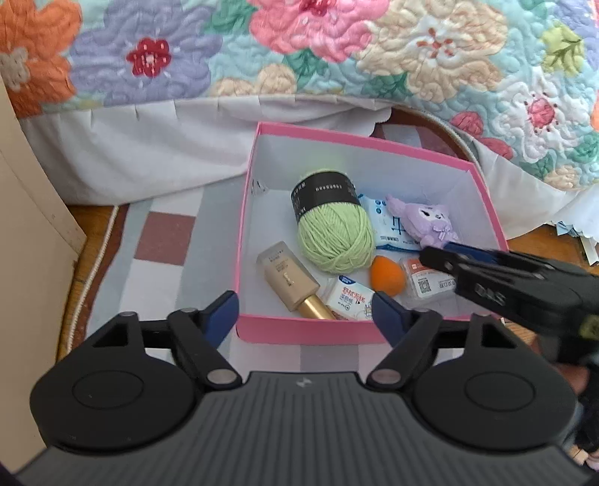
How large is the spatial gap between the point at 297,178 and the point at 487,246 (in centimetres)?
24.9

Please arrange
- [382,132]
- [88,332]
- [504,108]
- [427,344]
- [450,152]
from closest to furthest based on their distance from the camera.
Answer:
[427,344], [88,332], [504,108], [450,152], [382,132]

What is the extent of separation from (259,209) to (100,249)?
0.209 meters

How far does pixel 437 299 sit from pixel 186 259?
0.969ft

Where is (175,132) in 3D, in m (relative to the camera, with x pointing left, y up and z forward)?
(0.145, 0.113, 0.283)

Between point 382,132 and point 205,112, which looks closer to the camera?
point 205,112

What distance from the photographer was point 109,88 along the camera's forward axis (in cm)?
20.8

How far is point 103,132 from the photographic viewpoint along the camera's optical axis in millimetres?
238

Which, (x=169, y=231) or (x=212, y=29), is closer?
(x=212, y=29)

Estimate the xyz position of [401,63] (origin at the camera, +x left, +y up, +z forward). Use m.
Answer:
(-0.106, 0.179, 0.246)

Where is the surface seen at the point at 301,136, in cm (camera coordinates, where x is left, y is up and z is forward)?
(0.0, 10.2, 28.9)

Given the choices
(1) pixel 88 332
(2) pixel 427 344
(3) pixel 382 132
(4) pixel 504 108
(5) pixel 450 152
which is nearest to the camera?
(2) pixel 427 344

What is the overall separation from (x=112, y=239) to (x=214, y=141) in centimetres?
17.4

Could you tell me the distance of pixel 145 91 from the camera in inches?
9.18

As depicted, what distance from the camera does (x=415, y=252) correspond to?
338 mm

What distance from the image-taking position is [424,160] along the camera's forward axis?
1.027 ft

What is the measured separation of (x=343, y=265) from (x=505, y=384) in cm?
23.8

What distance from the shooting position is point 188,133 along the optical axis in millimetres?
292

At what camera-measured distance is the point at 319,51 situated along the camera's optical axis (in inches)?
10.33

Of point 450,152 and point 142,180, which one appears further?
point 450,152

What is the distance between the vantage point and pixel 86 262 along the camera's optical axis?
261 millimetres

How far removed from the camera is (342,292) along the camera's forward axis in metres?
0.282

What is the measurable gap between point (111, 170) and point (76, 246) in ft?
0.334
